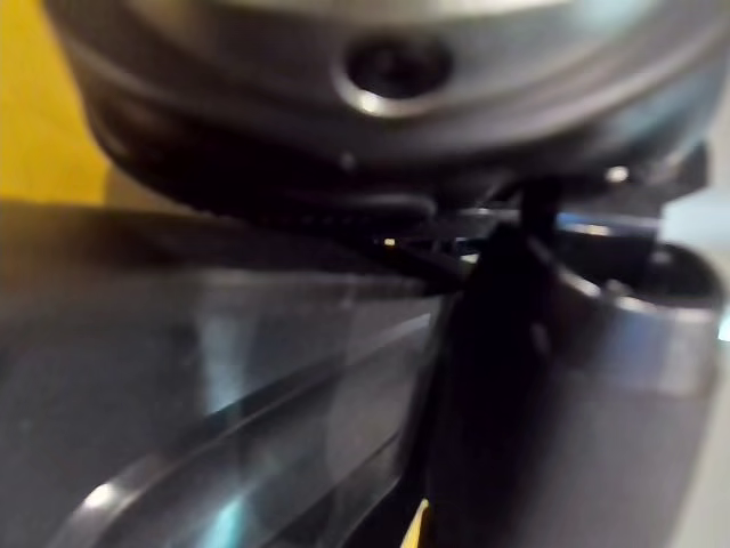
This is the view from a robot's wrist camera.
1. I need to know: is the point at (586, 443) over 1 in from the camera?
Yes.
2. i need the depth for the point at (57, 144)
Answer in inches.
2.9 in.
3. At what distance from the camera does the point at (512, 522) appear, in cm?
5.6 cm.
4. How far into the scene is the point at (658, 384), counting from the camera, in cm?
4.1 cm.
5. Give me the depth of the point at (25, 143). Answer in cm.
7.0 cm.
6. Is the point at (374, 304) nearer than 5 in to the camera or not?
Yes.
